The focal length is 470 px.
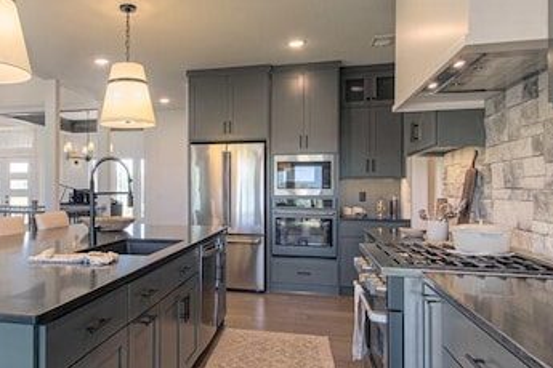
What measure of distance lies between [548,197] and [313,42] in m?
2.98

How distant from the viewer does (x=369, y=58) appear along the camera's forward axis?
554 centimetres

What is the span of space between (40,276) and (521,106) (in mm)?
2423

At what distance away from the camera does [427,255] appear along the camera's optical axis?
7.97 feet

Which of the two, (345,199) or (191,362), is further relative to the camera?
(345,199)

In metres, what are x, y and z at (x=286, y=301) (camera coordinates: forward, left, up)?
(5.18, -0.06, -1.28)

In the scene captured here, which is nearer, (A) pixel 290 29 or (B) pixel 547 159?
(B) pixel 547 159

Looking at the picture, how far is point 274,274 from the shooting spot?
18.5 ft

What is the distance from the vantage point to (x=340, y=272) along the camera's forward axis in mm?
5561

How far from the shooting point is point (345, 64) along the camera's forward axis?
5775mm

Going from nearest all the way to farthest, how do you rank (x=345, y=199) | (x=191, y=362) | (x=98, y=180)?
(x=191, y=362) < (x=345, y=199) < (x=98, y=180)

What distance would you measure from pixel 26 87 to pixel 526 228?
6.93m

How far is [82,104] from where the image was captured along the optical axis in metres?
8.30

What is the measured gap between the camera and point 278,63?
18.3 feet

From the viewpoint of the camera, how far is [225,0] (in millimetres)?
3614

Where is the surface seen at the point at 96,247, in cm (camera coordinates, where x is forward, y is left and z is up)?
(250, 102, -36)

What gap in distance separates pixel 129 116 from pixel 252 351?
196 cm

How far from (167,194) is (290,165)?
3528 millimetres

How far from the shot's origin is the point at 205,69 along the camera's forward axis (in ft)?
18.6

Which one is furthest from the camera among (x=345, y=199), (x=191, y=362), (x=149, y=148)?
(x=149, y=148)

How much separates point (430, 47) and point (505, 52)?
17.3 inches

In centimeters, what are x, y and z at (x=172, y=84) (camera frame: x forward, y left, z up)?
(653, 152, 144)

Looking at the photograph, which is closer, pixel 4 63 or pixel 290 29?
pixel 4 63
